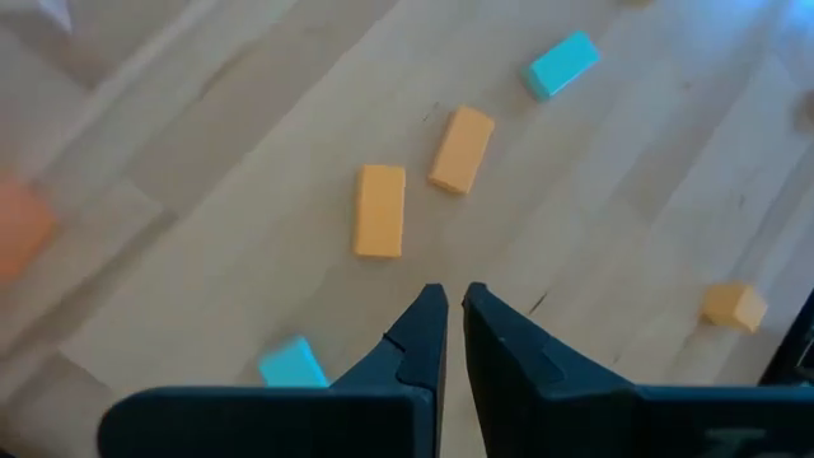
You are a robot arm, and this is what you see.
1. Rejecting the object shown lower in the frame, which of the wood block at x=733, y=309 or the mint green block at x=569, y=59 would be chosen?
The mint green block.
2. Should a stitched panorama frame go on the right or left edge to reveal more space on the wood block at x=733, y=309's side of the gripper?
Right.
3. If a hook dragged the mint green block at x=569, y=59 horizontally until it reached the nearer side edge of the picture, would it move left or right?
Right.
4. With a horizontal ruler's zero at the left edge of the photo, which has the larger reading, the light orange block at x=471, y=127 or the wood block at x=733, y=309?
The wood block.
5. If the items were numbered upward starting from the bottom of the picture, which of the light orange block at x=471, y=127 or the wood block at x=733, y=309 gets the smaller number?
The wood block.
